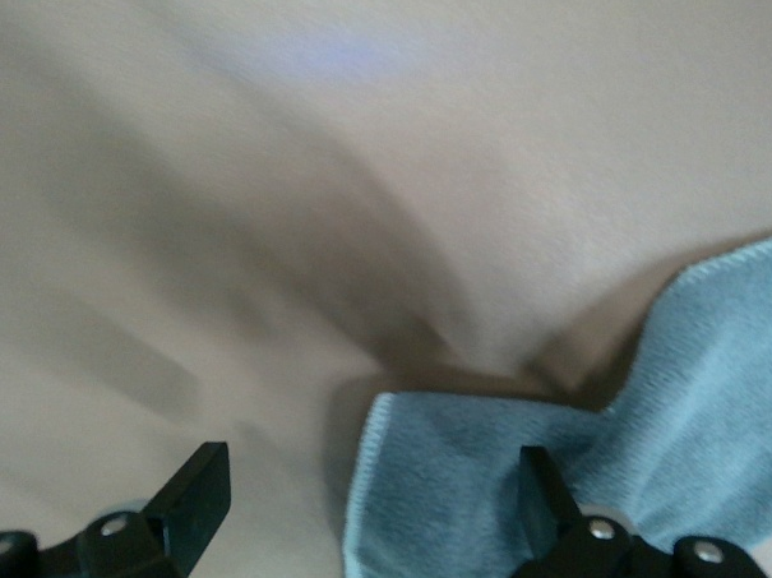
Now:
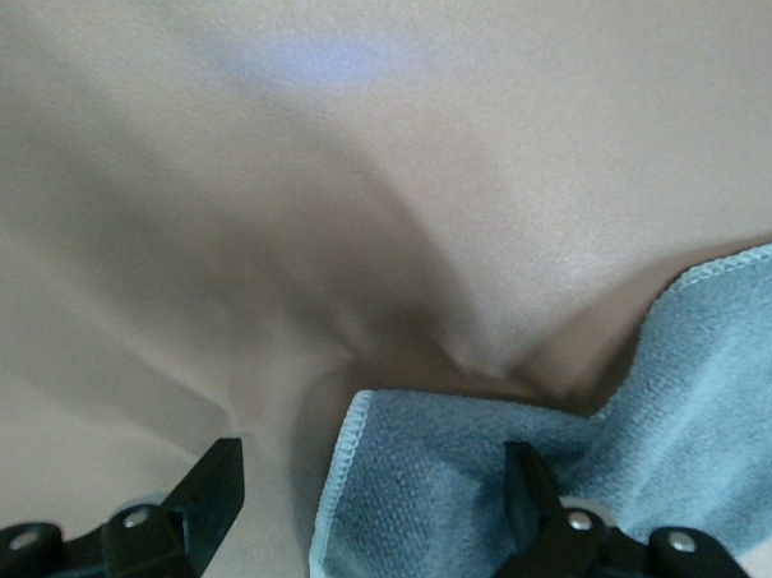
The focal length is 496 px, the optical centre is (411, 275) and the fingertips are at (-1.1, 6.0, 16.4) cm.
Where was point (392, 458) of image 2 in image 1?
[413, 454]
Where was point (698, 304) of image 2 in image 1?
[695, 302]
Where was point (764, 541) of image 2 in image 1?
out of view
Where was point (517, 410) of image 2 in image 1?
[528, 407]
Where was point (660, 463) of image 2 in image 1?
[668, 453]
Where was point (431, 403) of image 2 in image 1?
[447, 403]
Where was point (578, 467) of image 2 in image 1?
[586, 458]
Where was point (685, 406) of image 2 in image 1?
[686, 398]
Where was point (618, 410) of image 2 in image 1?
[622, 403]
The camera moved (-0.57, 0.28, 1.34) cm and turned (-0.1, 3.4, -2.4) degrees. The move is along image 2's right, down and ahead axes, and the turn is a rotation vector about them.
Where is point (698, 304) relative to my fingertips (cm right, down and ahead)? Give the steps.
Match in image 1: (695, 302)
Lens distortion: small
With the camera's turn undone = (695, 302) rotated by (0.1, -3.4, 2.4) degrees = (656, 311)
Disparity in x = 656 - 698 = -42 px
Pixels from centre = 656 - 411 = 245 px
Depth = (focal length · move right - pixels from centre · move ahead) / disparity = (496 · (-0.57) - 245 · 1.34) / (-42) = (-282.72 - 328.3) / (-42) = -611.02 / (-42) = 14.5 cm
Right of the camera = (x - centre x) · depth / focal length = (698 - 411) · 14.5 / 496 = 8.4 cm
Down from the camera = (y - centre y) · depth / focal length = (304 - 275) · 14.5 / 496 = 0.8 cm
From the fingertips = (right, down, depth) - fingertips = (8.4, 0.8, 14.5) - (-1.1, 6.0, 16.4) = (9.5, -5.2, -1.9) cm
Would closing now pinch that exact spot? no
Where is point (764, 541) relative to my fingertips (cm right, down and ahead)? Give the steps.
Match in image 1: out of view, so can't triangulate
Depth ≈ 19.1 cm
Right of the camera ≈ 13.8 cm
Down from the camera ≈ 10.4 cm
From the fingertips = (right, down, depth) - fingertips = (13.8, 10.4, 19.1) - (-1.1, 6.0, 16.4) = (14.9, 4.4, 2.7) cm
Would closing now pinch that exact spot? no
